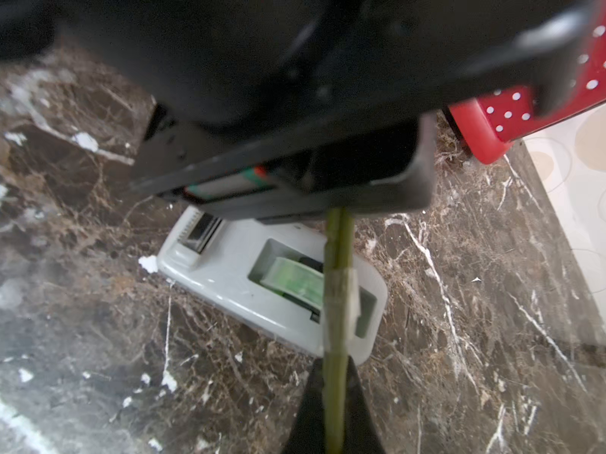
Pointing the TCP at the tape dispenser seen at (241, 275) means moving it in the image up.
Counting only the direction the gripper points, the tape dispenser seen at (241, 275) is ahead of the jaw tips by three centimetres.
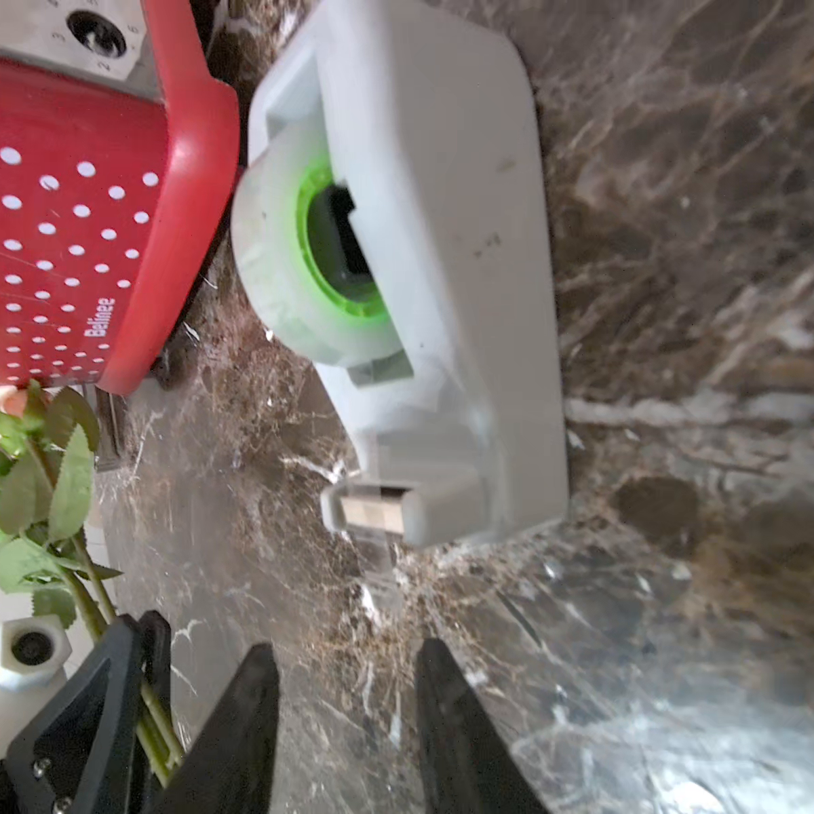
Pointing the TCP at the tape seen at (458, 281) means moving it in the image up.
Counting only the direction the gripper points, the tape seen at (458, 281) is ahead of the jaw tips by three centimetres.
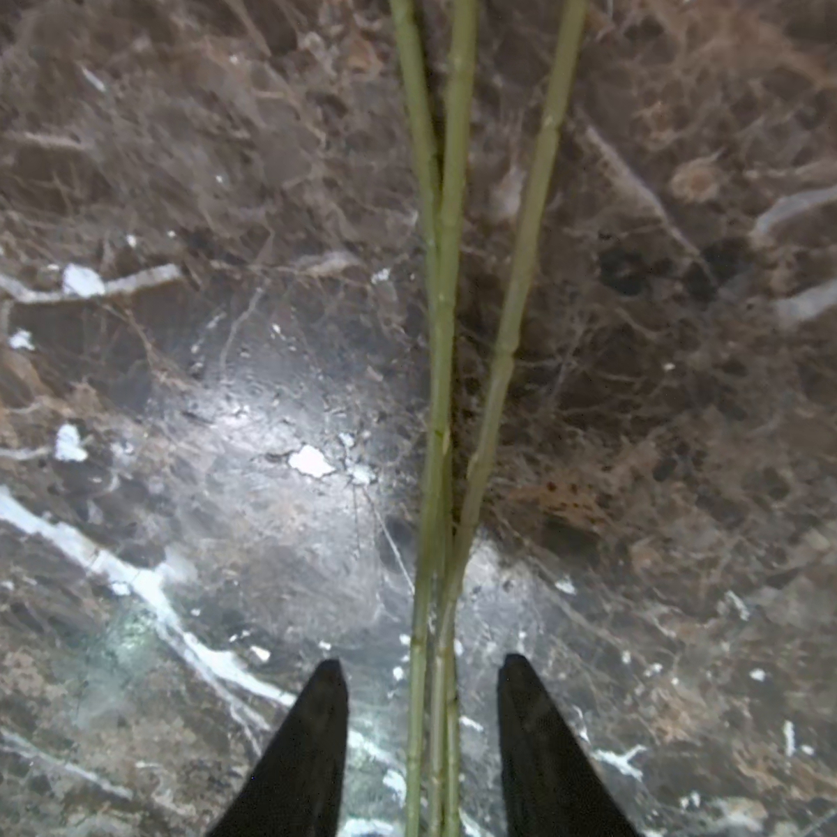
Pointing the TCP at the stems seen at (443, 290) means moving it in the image up.
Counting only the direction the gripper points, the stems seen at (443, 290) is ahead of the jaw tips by four centimetres.
